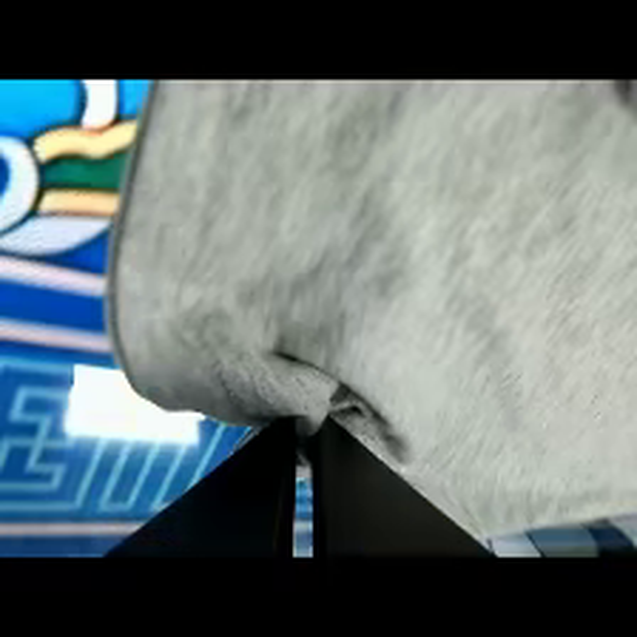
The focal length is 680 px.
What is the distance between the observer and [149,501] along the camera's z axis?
18.7cm

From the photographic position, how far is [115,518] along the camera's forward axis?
7.39 inches

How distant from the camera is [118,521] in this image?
0.622 ft

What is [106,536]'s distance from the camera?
0.629 feet

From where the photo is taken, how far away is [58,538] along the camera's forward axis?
0.186 metres
